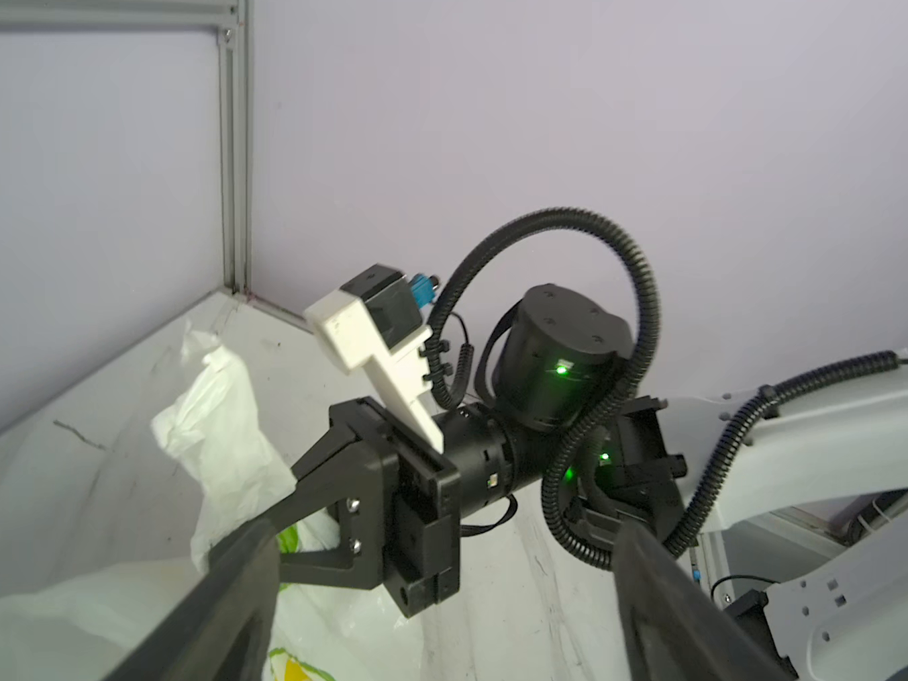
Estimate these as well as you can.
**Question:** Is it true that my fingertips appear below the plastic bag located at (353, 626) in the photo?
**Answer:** No.

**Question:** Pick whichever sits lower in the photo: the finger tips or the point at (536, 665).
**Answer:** The point at (536, 665).

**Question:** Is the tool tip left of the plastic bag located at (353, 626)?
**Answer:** no

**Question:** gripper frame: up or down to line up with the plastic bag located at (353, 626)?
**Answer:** Down.

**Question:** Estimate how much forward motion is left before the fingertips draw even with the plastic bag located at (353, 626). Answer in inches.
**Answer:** 3.0 in forward.

